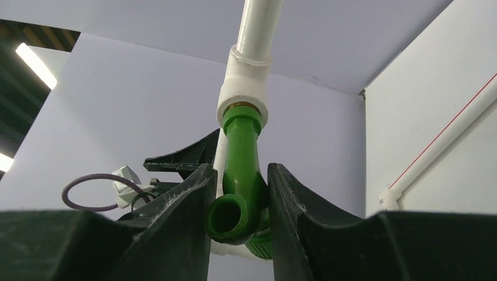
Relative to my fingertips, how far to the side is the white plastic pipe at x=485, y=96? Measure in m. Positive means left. -0.360
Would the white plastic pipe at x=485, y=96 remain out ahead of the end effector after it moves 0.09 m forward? yes
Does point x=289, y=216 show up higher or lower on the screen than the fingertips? lower
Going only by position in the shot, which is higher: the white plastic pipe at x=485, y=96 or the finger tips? the white plastic pipe at x=485, y=96
